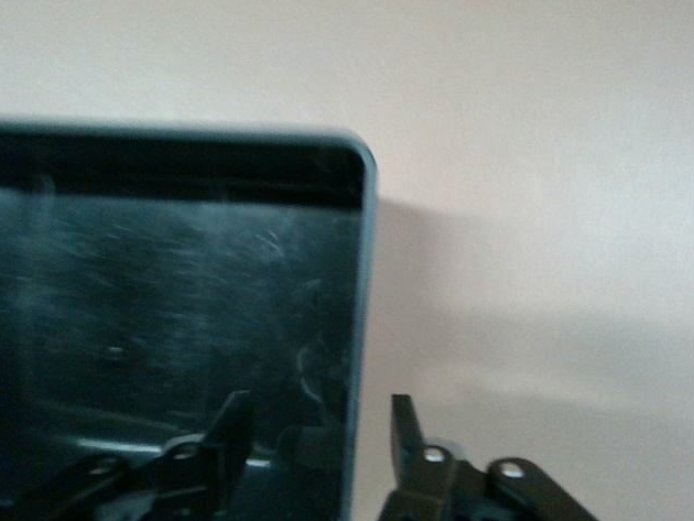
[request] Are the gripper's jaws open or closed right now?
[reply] They are open.
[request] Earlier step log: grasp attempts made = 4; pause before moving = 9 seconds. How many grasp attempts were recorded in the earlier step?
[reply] The earlier step recorded 4 grasp attempts.
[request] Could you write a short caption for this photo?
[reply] Black gripper jaws reach toward a dark, scuffed tray on a pale surface.
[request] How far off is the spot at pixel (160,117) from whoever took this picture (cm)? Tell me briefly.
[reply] It's 25.6cm away.
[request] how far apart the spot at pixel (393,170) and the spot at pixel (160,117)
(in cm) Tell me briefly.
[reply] Estimated: 14.4cm.
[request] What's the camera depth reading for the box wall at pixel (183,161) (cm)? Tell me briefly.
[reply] 20.6cm, roughly.
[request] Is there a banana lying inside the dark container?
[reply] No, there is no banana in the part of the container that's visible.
